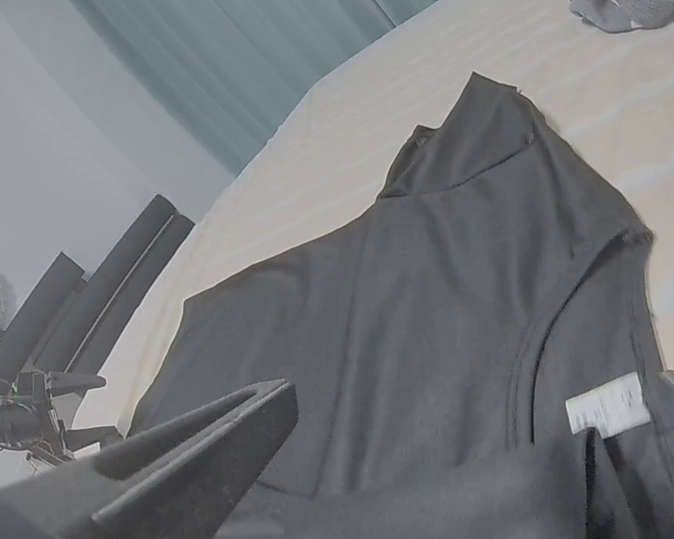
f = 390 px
1. what is distance of the point at (204, 181) to the camera
No need to be exact. Reply in plain English.
The scene depth at the point at (204, 181) is 9 feet.
2. distance camera the point at (469, 192)
No need to be exact. Reply in plain English.
The estimated depth of the point at (469, 192) from the camera is 1 foot.
3. How far apart, point to point, are the point at (240, 153) and the point at (333, 16)? No need to be exact. Reply in plain English.
The vector from the point at (240, 153) to the point at (333, 16) has a length of 4 feet.
4. Checking: how far is the point at (291, 20) from my camera right now? No need to be exact. Reply in plain English.
The point at (291, 20) lies at roughly 6 feet from the camera.
